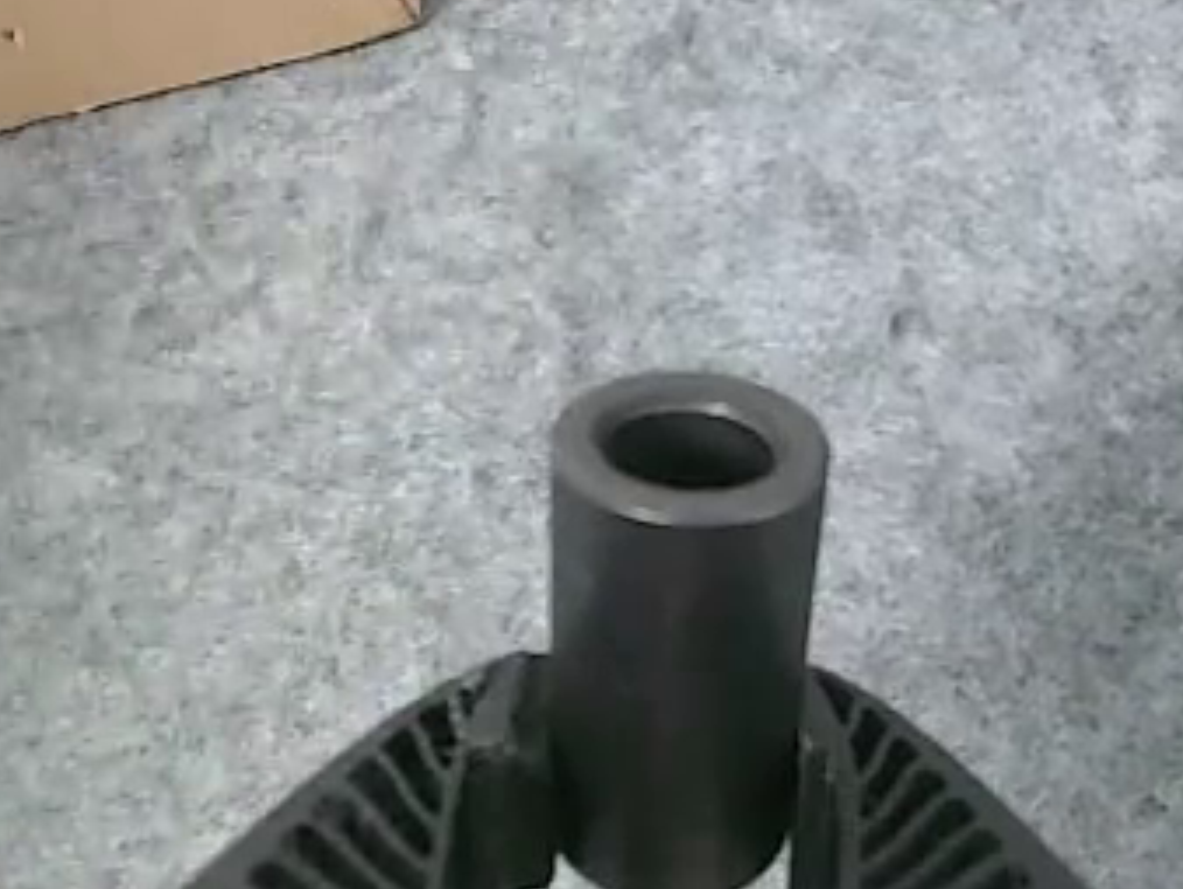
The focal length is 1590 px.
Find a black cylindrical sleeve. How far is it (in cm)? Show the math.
Location: (691, 554)
Edge pixels: (551, 638), (806, 638)
Size in pixels = 806 - 551 = 255 px
Real size ≈ 1.9 cm
Depth = focal length × real size / size in pixels = 1590 × 1.9 / 255 = 11.8 cm
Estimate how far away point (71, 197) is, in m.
0.291
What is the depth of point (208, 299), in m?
0.277
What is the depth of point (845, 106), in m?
0.270
